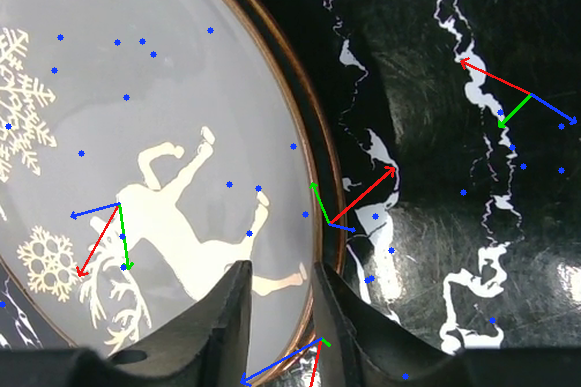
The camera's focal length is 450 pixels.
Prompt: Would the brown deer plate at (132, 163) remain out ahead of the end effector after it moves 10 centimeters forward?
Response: No.

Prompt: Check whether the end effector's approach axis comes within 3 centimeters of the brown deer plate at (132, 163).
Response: No.

